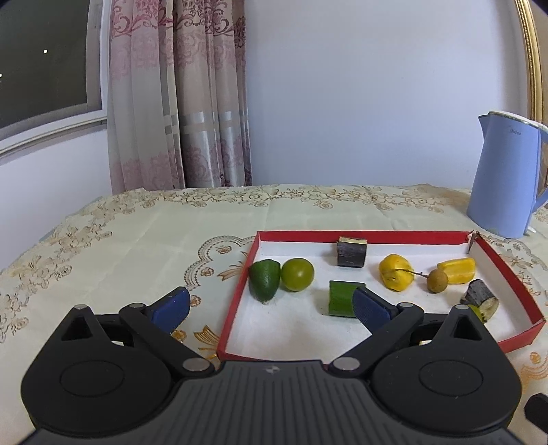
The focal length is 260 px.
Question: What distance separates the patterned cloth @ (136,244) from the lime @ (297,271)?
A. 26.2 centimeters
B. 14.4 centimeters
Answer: A. 26.2 centimeters

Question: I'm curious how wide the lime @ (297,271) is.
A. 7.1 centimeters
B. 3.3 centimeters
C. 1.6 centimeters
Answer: B. 3.3 centimeters

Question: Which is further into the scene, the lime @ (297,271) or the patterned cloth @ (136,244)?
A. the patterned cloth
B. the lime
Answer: A. the patterned cloth

